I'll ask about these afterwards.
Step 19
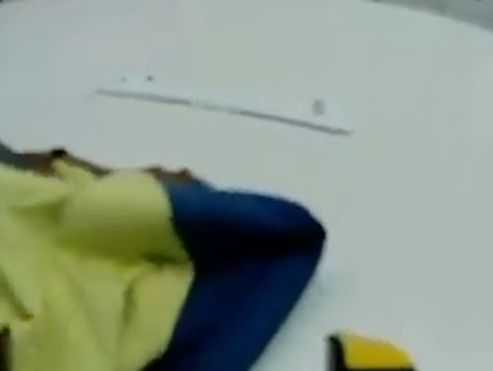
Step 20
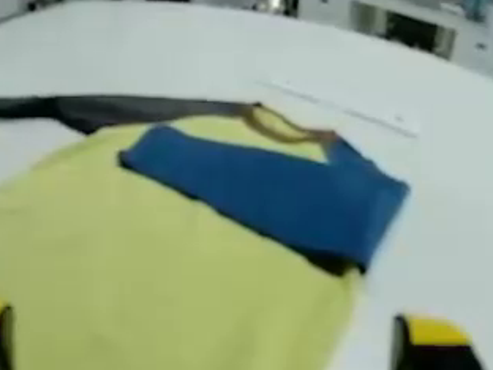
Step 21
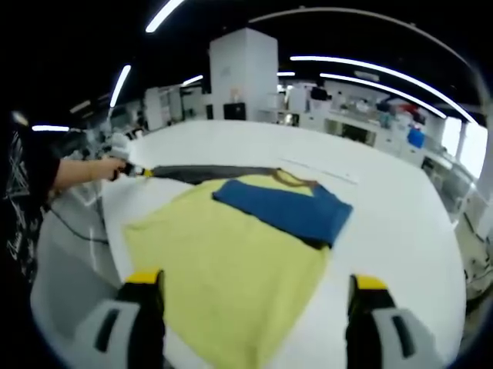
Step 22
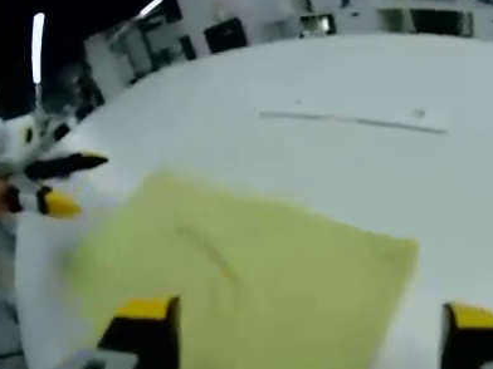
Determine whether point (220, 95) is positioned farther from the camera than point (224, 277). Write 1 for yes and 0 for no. 1
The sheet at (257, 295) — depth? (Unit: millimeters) The distance from the camera to the sheet at (257, 295) comes out to 184 millimeters.
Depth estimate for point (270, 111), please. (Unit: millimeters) Along the camera's viewing axis, point (270, 111) is 424 millimeters out.
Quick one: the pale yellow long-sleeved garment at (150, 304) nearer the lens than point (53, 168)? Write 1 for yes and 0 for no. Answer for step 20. 1
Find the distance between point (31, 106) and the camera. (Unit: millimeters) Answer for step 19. The depth at point (31, 106) is 376 millimeters.
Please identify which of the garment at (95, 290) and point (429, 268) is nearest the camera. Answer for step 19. From the camera's viewpoint, the closer of the garment at (95, 290) and point (429, 268) is the garment at (95, 290).
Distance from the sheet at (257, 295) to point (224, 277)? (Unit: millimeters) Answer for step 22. Measured in 3D, the distance from point (224, 277) to the sheet at (257, 295) is 35 millimeters.
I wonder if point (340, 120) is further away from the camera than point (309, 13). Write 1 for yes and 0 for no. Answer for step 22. 0
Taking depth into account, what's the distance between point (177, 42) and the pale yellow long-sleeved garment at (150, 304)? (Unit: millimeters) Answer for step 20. The 3D distance between point (177, 42) and the pale yellow long-sleeved garment at (150, 304) comes to 657 millimeters.
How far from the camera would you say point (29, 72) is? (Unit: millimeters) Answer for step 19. Point (29, 72) is at a depth of 462 millimeters.
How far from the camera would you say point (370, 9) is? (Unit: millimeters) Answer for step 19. The distance between the lens and point (370, 9) is 693 millimeters.
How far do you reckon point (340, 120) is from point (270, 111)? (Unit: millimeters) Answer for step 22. A string stretched from point (340, 120) to point (270, 111) would measure 133 millimeters.
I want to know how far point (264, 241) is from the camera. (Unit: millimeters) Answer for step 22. The camera sees point (264, 241) at a depth of 221 millimeters.
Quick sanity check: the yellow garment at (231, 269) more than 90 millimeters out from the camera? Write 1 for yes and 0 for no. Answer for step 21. 1
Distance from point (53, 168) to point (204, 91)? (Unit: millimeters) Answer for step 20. The straight-line distance between point (204, 91) and point (53, 168) is 262 millimeters.
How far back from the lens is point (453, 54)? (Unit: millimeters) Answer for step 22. Seen from the camera, point (453, 54) lies at a depth of 374 millimeters.
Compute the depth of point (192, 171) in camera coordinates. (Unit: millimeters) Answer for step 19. Measured from the camera, point (192, 171) is 287 millimeters away.
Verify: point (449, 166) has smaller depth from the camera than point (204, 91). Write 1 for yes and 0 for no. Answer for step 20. 1
